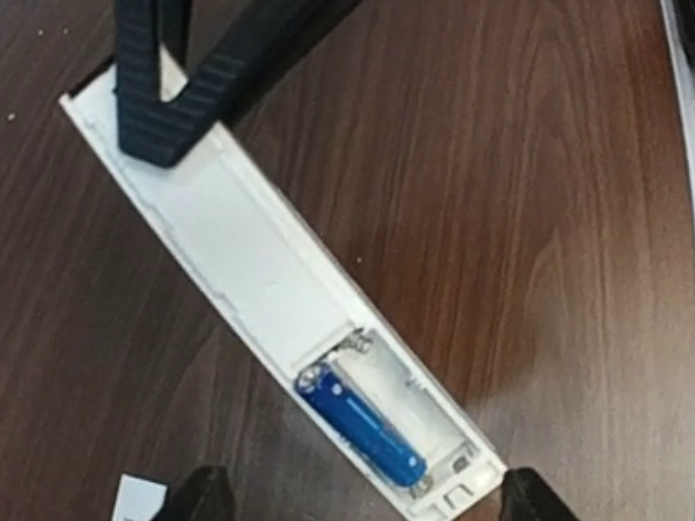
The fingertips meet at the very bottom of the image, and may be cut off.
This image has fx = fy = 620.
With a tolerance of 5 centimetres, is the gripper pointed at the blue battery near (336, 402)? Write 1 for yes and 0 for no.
1
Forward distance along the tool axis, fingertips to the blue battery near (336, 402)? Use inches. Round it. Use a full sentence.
The remaining forward travel before the fingers are even with the blue battery near (336, 402) is 2 inches.
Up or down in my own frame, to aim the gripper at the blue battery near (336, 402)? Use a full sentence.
For pointing at the blue battery near (336, 402), the required vertical shift in the end effector's frame is down.
